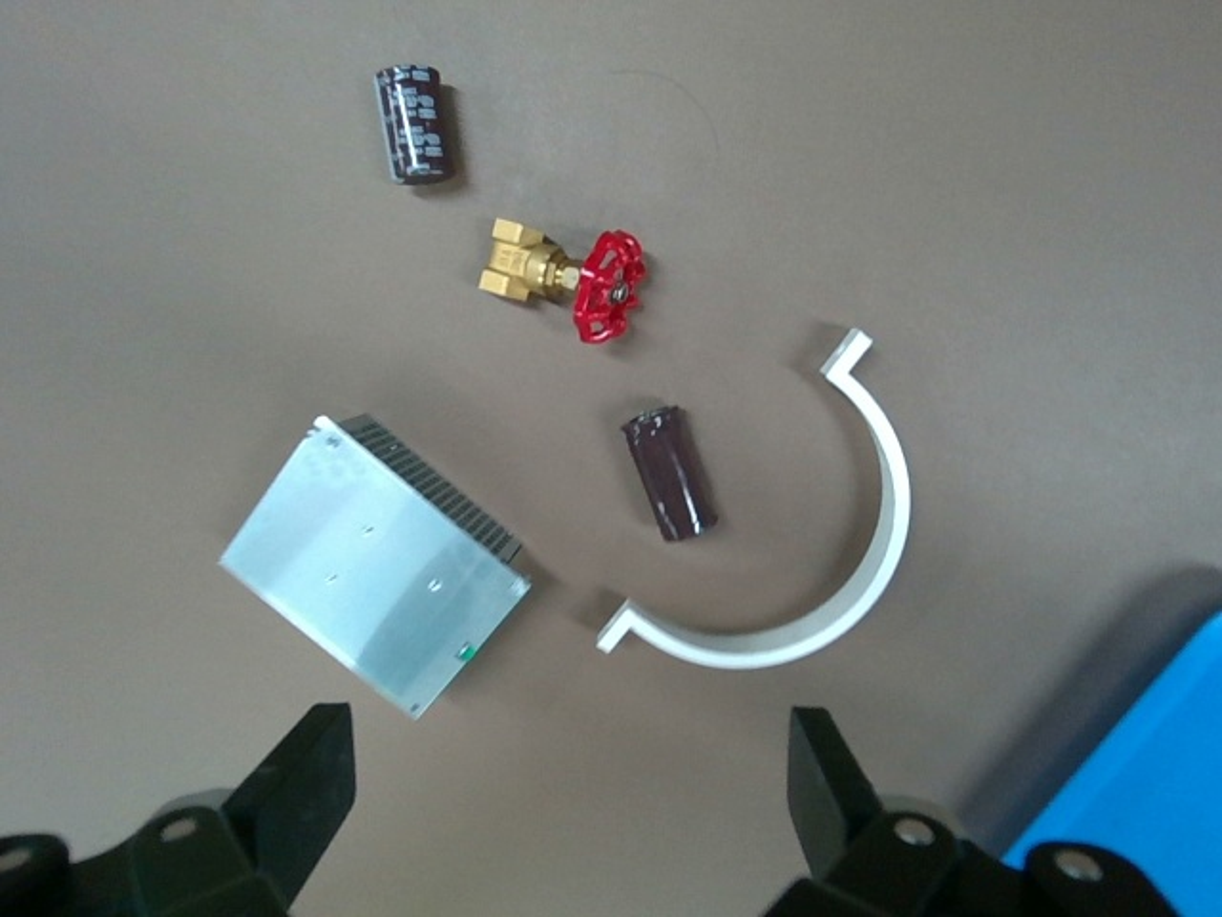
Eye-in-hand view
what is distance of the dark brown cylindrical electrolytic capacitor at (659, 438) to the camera 0.356 meters.
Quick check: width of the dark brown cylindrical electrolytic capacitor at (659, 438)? 0.029 meters.
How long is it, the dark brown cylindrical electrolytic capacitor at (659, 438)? 0.064 meters.
